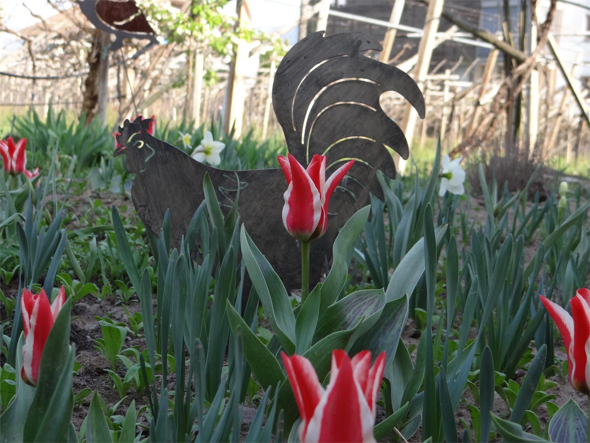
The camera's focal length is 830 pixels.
Operator: Straight-line distance, the tulip stem located at (x=304, y=270) to point (x=105, y=273)?
Robot: About 48.9 cm, straight-line.
Operator: What is the distance between the camera and point (x=296, y=221)?
Robot: The depth is 70.8 cm.
Operator: Which has more distance from the camera: the rusty metal bird cutout located at (x=310, y=126) or the green leaf located at (x=269, y=293)?
Robot: the rusty metal bird cutout
Operator: Compared with the striped tulip located at (x=37, y=329), is the tulip stem closer to the camera? True or false?
Robot: false
